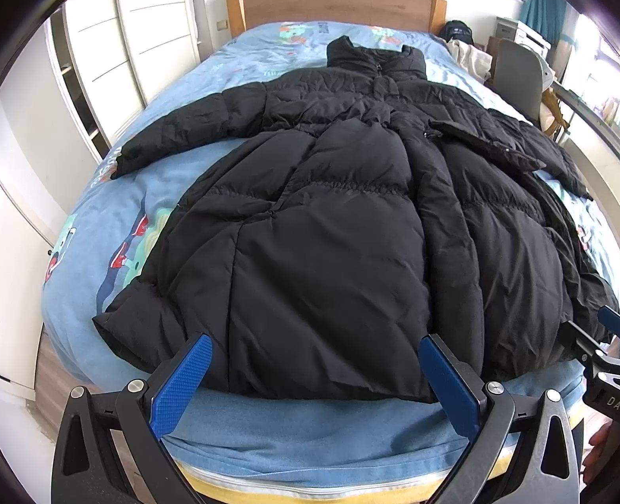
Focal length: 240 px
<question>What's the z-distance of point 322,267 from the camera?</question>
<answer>16.8 cm.</answer>
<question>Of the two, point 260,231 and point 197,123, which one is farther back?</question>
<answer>Point 197,123.</answer>
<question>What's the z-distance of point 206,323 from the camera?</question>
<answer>15.8 cm.</answer>
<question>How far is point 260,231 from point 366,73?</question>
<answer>54.0 cm.</answer>
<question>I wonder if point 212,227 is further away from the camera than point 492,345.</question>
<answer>Yes.</answer>
